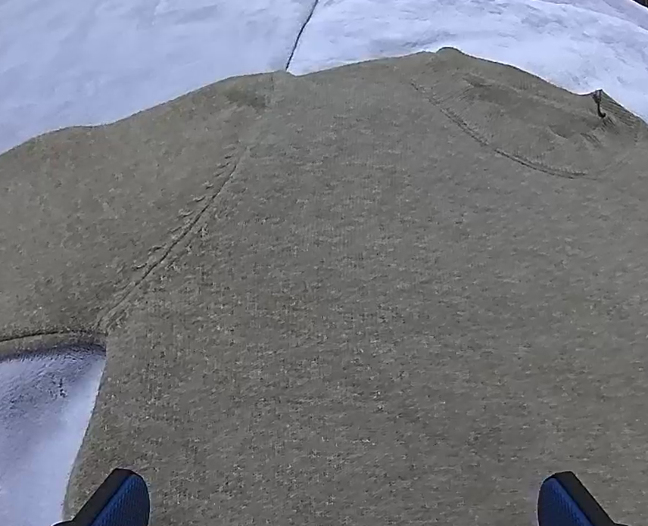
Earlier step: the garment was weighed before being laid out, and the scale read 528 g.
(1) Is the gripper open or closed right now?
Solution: The gripper is open, with its two fingertips well apart.
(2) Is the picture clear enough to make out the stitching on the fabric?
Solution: Yes, the seams are visible, though the image looks a little soft and grainy.
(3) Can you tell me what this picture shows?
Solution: A brownish knitted sweater is laid out on a soft, pale bluish-white surface, with two dark blue gripper tips at the bottom edge.
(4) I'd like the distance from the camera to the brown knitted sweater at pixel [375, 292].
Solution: roughly 18.8 cm
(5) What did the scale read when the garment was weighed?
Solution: 528 g
